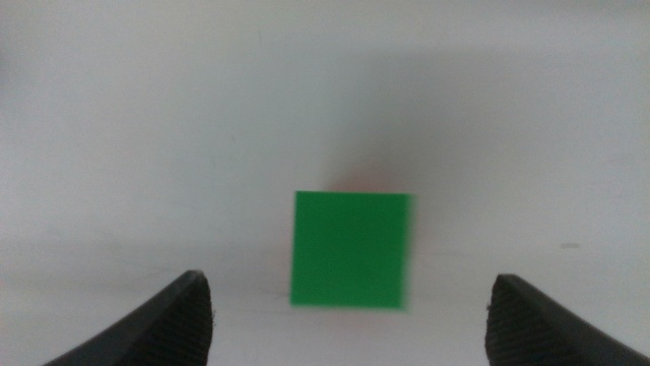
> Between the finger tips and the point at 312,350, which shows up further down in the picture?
The point at 312,350.
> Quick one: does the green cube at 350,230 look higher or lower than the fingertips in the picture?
Higher.
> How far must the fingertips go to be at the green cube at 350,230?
Approximately 92 millimeters.
